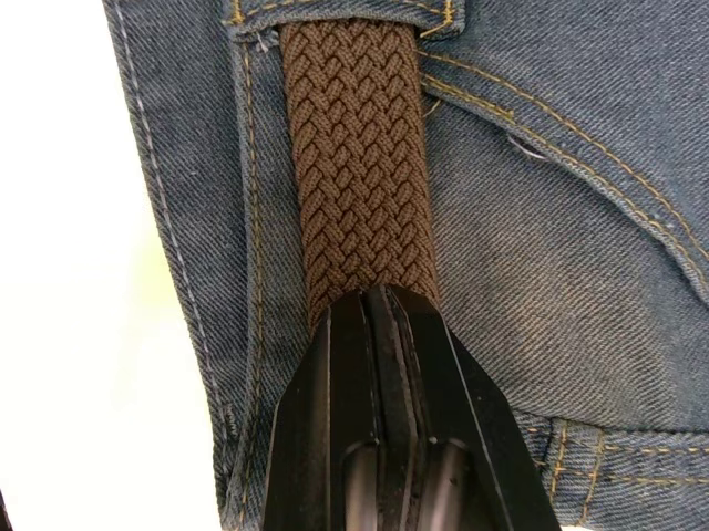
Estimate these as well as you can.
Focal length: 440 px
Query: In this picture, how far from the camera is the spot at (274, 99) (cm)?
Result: The depth is 8.6 cm.
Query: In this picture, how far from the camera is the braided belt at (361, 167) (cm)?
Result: The depth is 8.9 cm.
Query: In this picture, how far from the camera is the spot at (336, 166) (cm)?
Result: The depth is 8.8 cm.
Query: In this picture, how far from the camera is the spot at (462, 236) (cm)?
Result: The depth is 9.6 cm.
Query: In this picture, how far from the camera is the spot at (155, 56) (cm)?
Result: The depth is 8.6 cm.
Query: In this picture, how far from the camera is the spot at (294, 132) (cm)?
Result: The depth is 8.7 cm.
